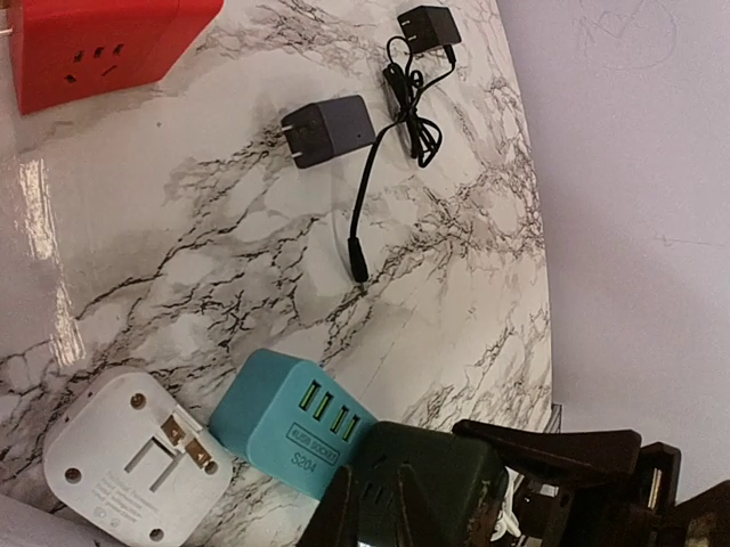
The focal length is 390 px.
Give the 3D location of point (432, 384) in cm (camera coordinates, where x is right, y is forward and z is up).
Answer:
(4.5, 27.4, -7.6)

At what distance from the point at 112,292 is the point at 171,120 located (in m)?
0.072

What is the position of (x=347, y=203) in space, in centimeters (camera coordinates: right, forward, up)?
(-1.4, 21.0, 4.3)

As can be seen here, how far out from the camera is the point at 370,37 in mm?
227

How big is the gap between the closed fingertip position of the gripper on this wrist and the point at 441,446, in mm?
60

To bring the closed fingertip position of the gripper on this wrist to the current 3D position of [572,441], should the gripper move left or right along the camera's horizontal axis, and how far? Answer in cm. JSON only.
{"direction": "right", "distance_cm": 8.0}

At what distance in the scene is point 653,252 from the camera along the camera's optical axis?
17.36 inches

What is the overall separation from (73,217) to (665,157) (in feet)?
1.957

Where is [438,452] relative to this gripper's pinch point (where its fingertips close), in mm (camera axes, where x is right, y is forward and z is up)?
(26, 50, -16)

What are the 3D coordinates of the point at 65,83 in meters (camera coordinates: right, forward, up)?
(-0.097, 0.084, 0.062)

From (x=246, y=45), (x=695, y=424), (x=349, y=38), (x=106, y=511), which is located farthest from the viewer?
(x=695, y=424)

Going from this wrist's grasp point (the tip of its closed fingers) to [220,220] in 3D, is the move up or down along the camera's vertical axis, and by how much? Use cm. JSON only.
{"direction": "up", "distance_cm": 7.9}

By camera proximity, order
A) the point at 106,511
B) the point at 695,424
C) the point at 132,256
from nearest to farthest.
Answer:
the point at 106,511
the point at 132,256
the point at 695,424

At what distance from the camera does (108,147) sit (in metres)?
0.114

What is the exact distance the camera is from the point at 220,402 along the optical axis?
5.81 inches

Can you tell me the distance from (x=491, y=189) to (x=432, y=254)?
134 millimetres

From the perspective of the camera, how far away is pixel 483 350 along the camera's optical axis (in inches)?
13.39

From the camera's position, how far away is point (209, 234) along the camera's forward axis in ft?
0.486

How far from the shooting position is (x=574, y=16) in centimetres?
41.4

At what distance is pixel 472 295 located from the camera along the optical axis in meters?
0.323

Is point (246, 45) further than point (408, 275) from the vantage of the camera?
No

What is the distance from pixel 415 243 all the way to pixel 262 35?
16.2 centimetres

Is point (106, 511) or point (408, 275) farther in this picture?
point (408, 275)

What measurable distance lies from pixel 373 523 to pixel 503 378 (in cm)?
28.5

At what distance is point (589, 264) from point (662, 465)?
443 millimetres

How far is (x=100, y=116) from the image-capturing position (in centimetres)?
11.0

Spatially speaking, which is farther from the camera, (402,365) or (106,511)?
(402,365)
